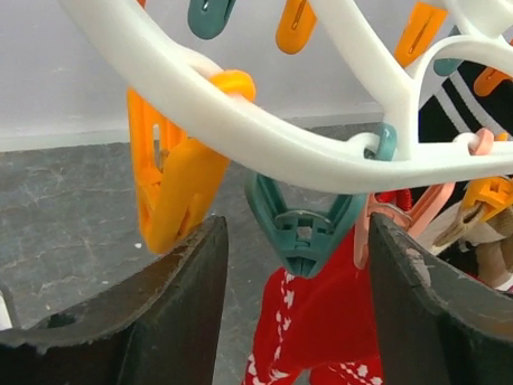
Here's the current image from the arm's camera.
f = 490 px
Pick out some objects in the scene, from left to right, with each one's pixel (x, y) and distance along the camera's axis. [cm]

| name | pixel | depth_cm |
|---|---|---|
| orange plastic clothespin | [178, 178] | 11.6 |
| teal plastic clothespin | [304, 241] | 14.5 |

